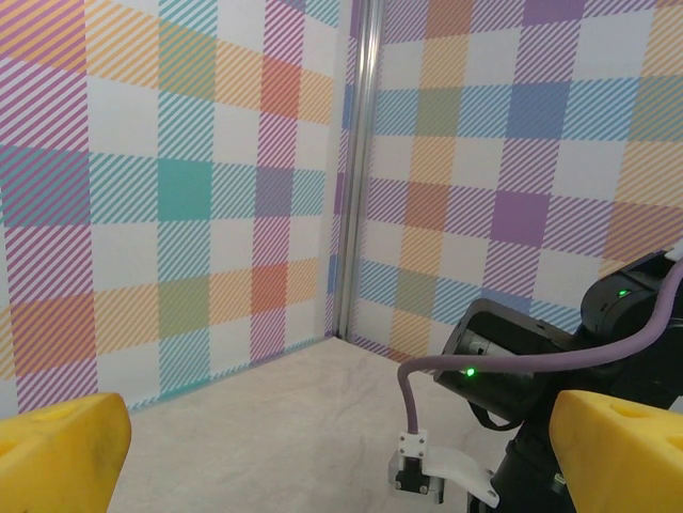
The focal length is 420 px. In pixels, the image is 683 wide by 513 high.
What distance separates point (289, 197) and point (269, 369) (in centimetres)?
31.2

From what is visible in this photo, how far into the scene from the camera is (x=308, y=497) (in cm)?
44.6

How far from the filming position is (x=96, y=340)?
0.55 m

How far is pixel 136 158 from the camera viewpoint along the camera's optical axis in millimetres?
551

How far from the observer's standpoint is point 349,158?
0.89m

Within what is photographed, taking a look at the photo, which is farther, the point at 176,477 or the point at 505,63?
the point at 505,63

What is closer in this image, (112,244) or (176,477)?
(176,477)

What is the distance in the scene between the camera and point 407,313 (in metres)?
0.87

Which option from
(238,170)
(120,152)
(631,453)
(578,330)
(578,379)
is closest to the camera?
(631,453)

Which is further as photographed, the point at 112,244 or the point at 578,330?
the point at 112,244

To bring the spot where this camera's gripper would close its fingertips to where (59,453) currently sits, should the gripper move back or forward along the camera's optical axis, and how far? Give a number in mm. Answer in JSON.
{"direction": "back", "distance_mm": 20}

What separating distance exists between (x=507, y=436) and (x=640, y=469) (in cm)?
59.8

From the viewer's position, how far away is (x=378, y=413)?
0.62 m

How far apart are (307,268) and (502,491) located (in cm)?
61.9

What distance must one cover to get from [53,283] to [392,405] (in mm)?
492

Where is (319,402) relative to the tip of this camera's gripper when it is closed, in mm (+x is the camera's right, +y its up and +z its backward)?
(-25, -184, -542)

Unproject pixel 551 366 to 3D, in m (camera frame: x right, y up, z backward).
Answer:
(0.113, -0.057, -0.218)

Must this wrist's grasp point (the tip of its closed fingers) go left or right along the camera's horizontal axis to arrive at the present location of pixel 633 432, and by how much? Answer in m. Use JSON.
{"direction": "right", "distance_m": 0.050}

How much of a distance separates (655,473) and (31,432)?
10.4 centimetres

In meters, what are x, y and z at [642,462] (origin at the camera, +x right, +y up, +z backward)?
(0.050, -0.033, -0.068)

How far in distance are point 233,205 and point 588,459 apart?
2.147 feet

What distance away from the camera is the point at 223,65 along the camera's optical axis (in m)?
0.62

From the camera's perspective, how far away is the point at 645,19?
58.2 cm

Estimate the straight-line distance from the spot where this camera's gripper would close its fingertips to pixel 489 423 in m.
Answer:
0.24

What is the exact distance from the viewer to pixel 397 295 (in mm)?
884

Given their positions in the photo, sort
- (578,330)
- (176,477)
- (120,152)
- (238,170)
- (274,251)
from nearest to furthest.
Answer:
(578,330) → (176,477) → (120,152) → (238,170) → (274,251)

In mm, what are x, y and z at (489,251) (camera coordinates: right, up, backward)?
(278, 11, -756)
